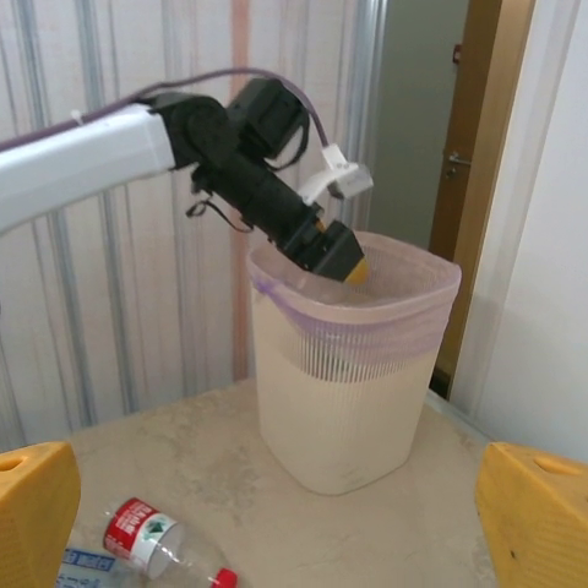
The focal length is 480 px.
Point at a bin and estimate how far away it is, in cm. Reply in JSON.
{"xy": [344, 380], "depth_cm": 56.9}
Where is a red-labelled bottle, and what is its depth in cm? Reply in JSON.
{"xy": [148, 540], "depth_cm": 52.6}
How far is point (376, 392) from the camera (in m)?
0.589
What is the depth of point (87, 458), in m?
0.719
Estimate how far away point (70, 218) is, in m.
0.716
